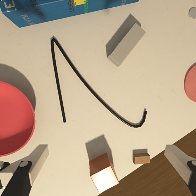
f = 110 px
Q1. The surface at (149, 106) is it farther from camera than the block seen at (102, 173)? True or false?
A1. True

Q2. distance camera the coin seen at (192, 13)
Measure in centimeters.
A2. 25.0cm

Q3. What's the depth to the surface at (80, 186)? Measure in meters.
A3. 0.271m

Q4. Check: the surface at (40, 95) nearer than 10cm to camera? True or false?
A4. False

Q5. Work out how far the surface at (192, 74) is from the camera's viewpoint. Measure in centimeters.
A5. 26.4cm

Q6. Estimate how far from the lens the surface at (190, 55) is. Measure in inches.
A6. 10.3in

